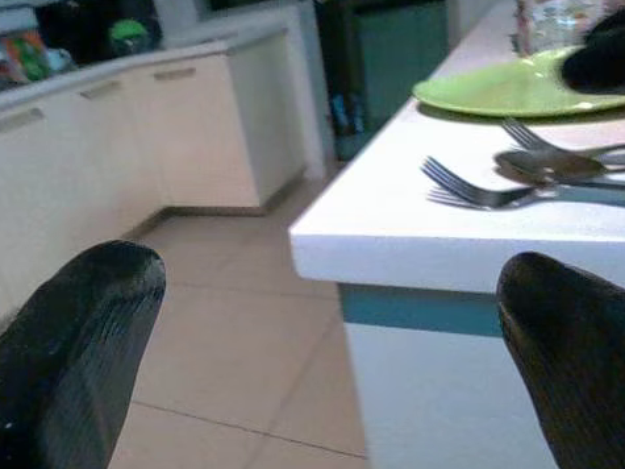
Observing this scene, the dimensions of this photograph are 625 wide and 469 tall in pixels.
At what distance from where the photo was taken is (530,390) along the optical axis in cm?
9.4

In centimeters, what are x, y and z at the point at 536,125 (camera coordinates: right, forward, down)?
(17.1, 41.8, -8.3)

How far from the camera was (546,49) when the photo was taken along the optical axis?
611mm

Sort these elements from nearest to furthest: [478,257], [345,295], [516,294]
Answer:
[516,294] < [478,257] < [345,295]

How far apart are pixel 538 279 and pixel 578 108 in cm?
36.3

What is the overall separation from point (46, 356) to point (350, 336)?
1.003ft

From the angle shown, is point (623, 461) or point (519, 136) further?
point (519, 136)

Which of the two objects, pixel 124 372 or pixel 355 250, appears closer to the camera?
pixel 124 372

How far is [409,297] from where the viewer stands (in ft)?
1.065

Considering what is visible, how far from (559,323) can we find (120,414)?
0.070 m

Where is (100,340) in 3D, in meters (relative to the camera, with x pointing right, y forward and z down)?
(-0.028, 0.070, 0.014)

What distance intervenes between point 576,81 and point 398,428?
9.95 inches

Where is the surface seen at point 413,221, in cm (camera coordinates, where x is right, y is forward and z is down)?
(5.5, 29.7, -0.7)

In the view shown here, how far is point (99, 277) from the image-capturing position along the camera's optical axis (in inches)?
3.00

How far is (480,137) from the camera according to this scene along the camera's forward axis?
0.407m

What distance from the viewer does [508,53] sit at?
680 millimetres

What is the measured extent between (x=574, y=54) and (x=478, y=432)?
0.773 feet

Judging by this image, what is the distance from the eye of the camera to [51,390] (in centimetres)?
6.0

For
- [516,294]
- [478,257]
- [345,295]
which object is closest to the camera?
[516,294]

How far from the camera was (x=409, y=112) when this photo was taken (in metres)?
0.507

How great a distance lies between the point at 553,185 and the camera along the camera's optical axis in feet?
0.987

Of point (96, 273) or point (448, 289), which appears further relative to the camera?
point (448, 289)
